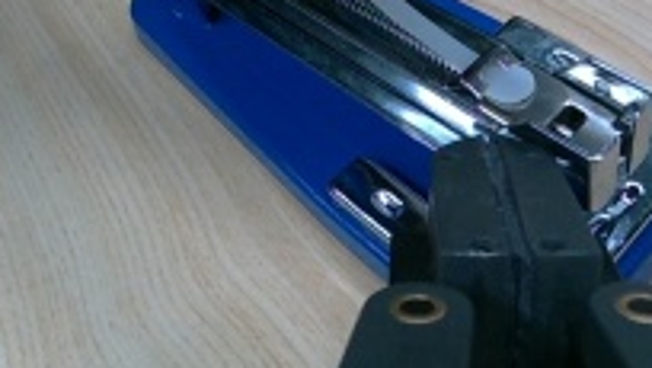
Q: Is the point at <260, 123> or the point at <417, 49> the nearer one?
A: point at <417, 49>
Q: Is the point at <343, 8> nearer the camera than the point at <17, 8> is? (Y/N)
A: Y
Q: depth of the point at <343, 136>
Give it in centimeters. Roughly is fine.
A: 14
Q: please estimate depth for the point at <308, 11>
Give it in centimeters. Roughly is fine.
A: 14
